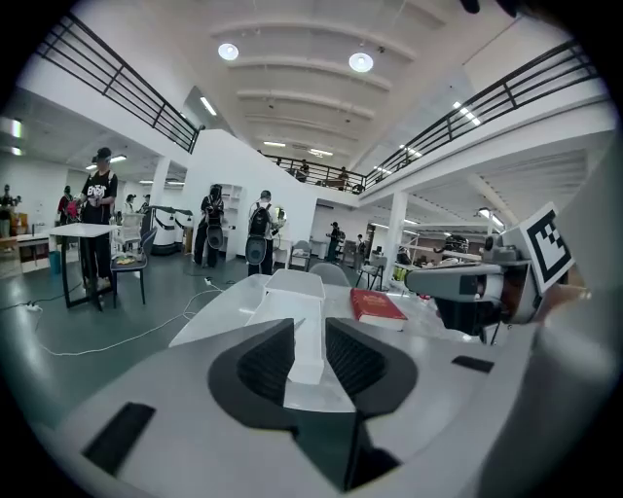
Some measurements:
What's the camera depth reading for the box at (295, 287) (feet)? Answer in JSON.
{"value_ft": 1.6}
